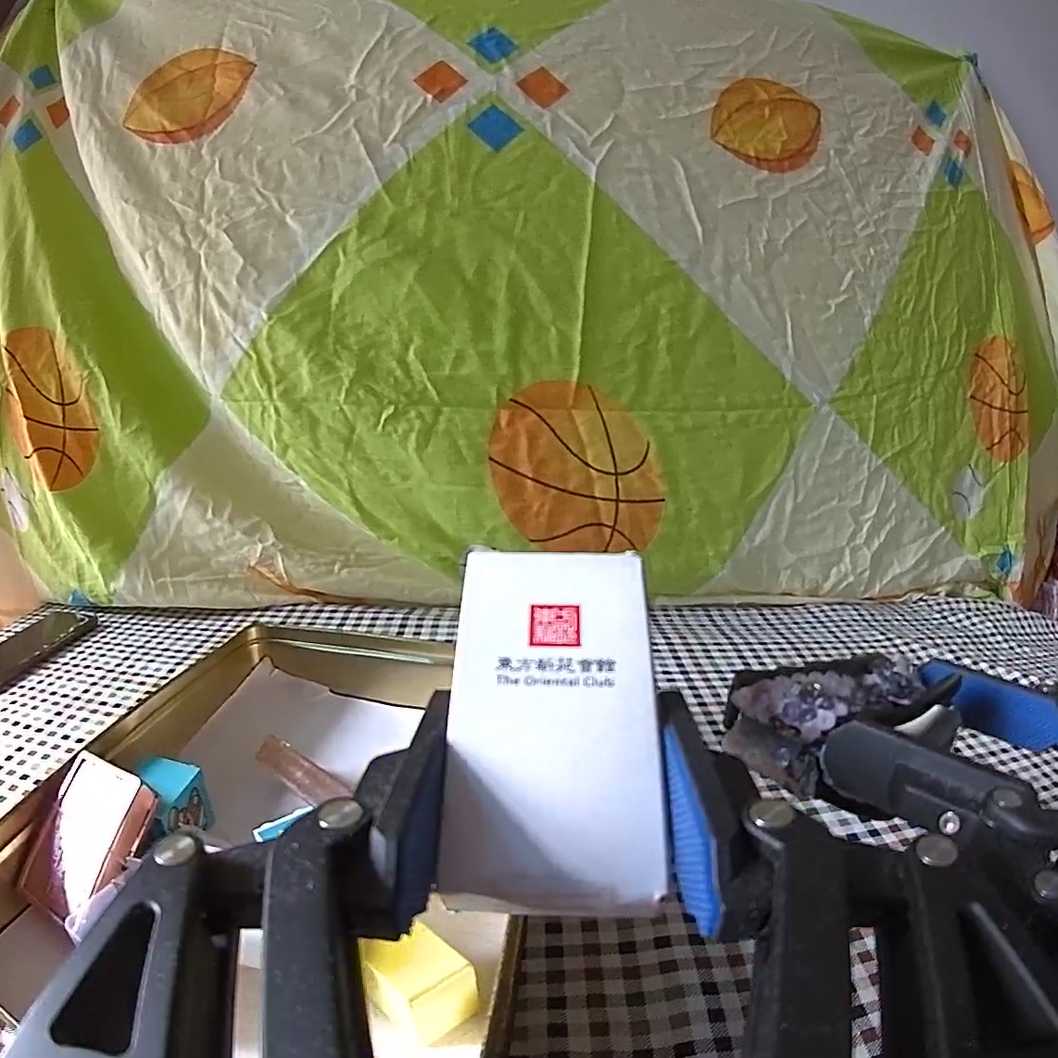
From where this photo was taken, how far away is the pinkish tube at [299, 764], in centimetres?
Around 22.3 centimetres
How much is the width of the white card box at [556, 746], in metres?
Around 0.040 metres
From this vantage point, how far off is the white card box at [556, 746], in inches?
Around 3.9 inches
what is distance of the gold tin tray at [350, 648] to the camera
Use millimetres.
Around 328 millimetres
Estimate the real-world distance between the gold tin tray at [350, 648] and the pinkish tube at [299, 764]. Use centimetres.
Around 11.3 centimetres
